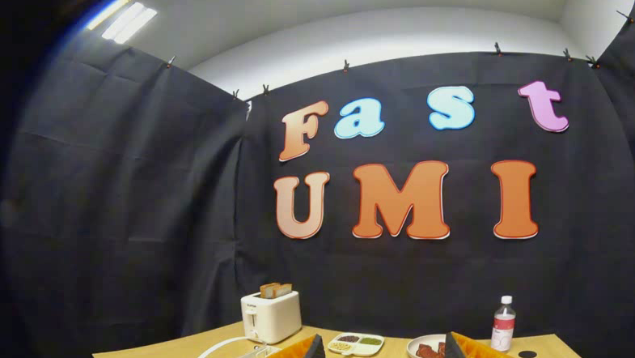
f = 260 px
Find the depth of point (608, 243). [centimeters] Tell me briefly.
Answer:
The depth is 44 centimeters.
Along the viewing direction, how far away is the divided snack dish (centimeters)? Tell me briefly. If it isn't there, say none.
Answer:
Looks like 60 centimeters.
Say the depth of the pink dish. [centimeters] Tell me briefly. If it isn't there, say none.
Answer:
none
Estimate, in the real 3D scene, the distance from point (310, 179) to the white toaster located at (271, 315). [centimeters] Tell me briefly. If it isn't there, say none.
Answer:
My estimate is 65 centimeters.
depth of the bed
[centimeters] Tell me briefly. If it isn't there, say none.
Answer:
none
